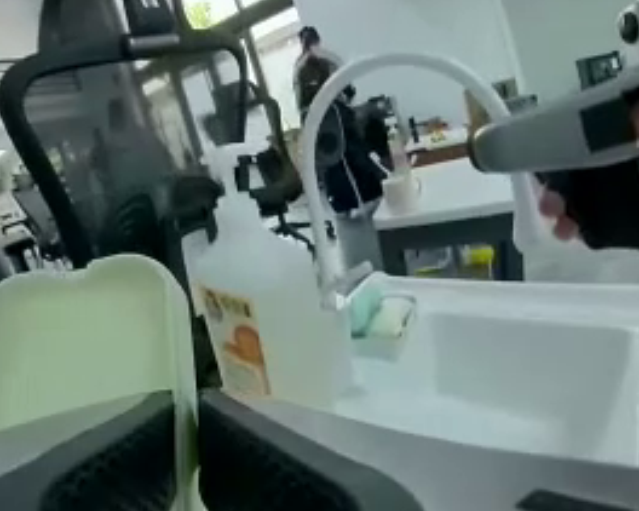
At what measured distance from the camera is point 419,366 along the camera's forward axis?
1.841 ft

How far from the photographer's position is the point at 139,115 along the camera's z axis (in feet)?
1.857

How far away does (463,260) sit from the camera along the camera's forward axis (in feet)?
5.078

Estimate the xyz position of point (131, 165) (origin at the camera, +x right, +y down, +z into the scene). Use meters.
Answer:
(-0.335, -0.165, 0.592)

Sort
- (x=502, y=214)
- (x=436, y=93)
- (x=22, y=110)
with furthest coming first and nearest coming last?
(x=436, y=93) > (x=502, y=214) > (x=22, y=110)

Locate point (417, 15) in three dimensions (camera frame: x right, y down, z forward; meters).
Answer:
(1.422, -2.938, 4.287)

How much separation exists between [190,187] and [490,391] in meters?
0.640

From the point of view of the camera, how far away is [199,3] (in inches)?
190.99

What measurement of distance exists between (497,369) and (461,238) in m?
0.634

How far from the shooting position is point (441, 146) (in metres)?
2.507

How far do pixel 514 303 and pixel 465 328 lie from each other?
7.3 centimetres

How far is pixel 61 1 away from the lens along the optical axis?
0.417 metres

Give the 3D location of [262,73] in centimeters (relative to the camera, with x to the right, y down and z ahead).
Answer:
(-74.1, -278.5, 522.1)

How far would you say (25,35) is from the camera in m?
4.180

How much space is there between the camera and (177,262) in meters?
0.654

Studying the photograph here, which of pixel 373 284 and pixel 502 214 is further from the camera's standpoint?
pixel 502 214

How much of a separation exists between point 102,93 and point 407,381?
0.660 metres

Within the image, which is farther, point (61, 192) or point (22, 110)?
point (61, 192)

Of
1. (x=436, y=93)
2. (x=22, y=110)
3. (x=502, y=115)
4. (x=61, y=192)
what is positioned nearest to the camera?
(x=502, y=115)

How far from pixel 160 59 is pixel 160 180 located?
23.6cm

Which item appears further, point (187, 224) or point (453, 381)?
point (187, 224)

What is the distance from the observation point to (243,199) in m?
0.289

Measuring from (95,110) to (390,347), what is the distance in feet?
1.897
